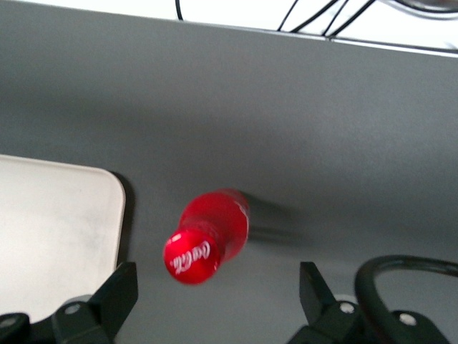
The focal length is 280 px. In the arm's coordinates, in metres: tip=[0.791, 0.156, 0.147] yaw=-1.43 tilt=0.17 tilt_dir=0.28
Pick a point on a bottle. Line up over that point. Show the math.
Bottle: pixel (210, 234)
Spot straight below the gripper: (215, 267)
Error right in the image ≈ 0.000 m
Error up in the image ≈ 0.022 m
Image right, in the arm's axes = (cos(yaw), sin(yaw)) = (cos(-1.43), sin(-1.43)) = (0.140, -0.990)
Image up, in the arm's axes = (-sin(yaw), cos(yaw)) = (0.990, 0.140)
Move = error right × image right + error up × image up = 0.000 × (0.140, -0.990) + 0.022 × (0.990, 0.140) = (0.022, 0.003) m
New position = tip + move = (0.791, 0.156) + (0.022, 0.003) = (0.813, 0.159) m
Distance to move = √(0.022² + 0.003²) = 0.022 m
Lined up to begin with (within 0.02 m)? 0.022 ≥ 0.02, so no
